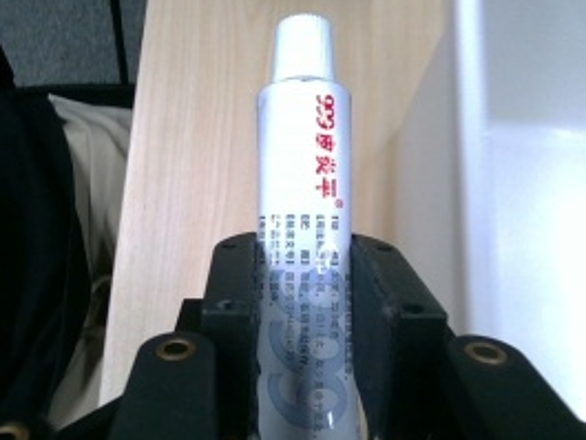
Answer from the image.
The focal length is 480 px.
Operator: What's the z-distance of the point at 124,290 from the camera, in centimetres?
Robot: 25.7 cm
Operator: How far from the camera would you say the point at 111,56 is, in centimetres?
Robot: 105.7 cm
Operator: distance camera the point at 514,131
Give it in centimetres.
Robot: 29.9 cm
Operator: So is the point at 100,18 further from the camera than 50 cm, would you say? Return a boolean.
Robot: true
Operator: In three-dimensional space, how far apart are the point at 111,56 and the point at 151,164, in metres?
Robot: 0.906 m
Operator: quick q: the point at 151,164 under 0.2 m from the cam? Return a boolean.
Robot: false
